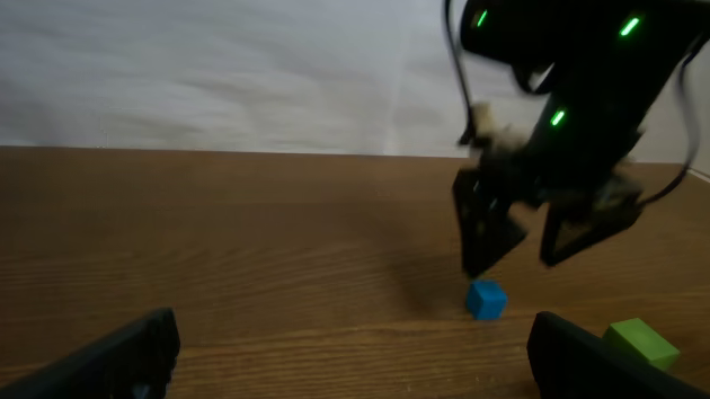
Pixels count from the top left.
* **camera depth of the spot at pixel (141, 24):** 0.49 m
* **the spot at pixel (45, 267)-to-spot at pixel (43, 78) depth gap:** 0.16 m
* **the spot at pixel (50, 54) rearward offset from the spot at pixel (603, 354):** 0.41 m
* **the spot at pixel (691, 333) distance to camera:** 0.38 m
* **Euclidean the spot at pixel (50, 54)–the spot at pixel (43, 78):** 0.04 m
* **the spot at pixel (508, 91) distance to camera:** 0.68 m
